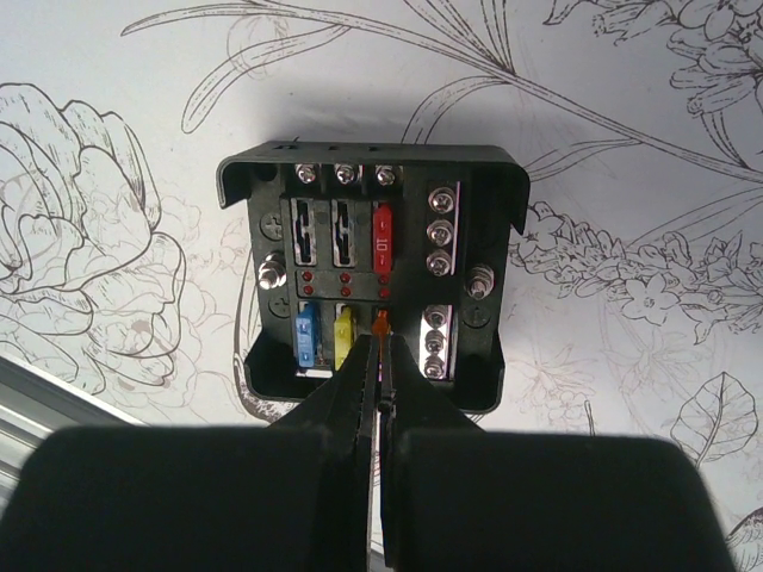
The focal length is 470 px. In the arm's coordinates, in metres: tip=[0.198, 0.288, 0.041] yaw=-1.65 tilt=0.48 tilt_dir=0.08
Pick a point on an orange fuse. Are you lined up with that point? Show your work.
Orange fuse: pixel (382, 318)
Going straight down, the gripper lands at: (371, 330)
Gap right in the picture ≈ 0.005 m
Gap up in the picture ≈ 0.006 m
Picture right, in the arm's axes = (cos(yaw), sin(yaw)) = (cos(-1.65), sin(-1.65)) = (-0.079, -0.997)
Picture up, in the arm's axes = (-sin(yaw), cos(yaw)) = (0.997, -0.079)
Move = gap right * picture right + gap up * picture up = 0.005 * (-0.079, -0.997) + 0.006 * (0.997, -0.079) = (0.006, -0.005) m
Goal = tip + move = (0.198, 0.288) + (0.006, -0.005) = (0.204, 0.283) m
Distance to move = sqrt(0.006^2 + (-0.005)^2) = 0.008 m
Lined up (within 0.02 m)? 0.008 < 0.02, so yes
